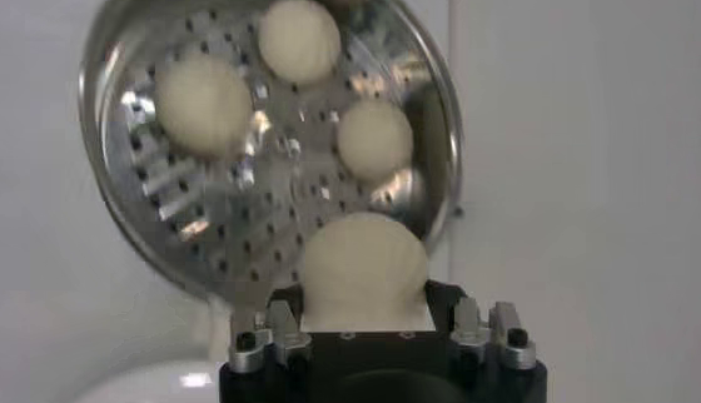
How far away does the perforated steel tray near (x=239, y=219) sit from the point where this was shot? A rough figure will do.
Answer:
14 inches from the camera.
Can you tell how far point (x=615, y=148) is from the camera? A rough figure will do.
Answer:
18 inches from the camera.
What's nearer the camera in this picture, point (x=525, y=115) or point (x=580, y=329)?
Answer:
Point (x=580, y=329), by the look of it.
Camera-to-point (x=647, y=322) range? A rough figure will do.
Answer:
16 inches from the camera.
